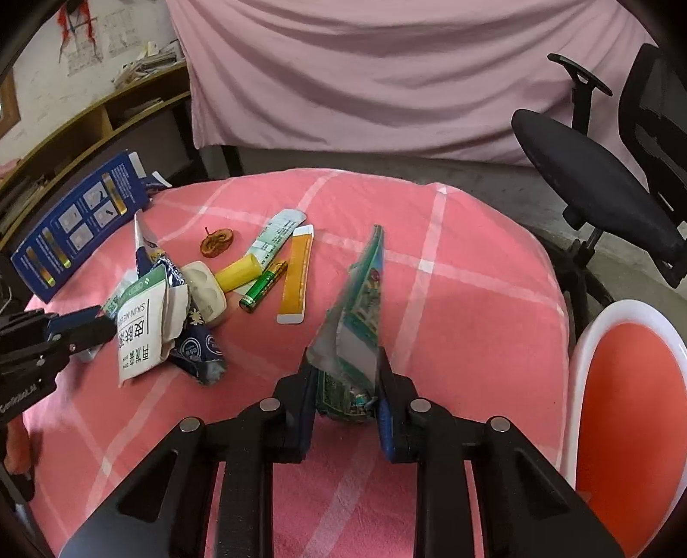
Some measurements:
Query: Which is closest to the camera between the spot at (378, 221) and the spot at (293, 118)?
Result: spot at (378, 221)
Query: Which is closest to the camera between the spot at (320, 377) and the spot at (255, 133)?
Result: spot at (320, 377)
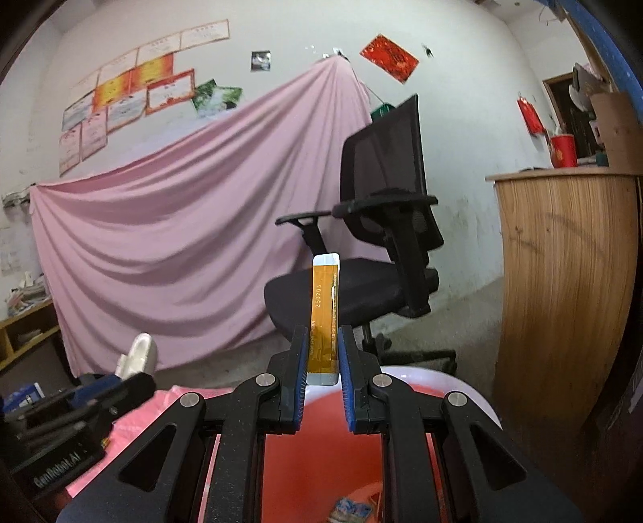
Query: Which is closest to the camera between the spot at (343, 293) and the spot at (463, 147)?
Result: spot at (343, 293)
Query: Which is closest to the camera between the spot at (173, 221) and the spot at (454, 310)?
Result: spot at (173, 221)
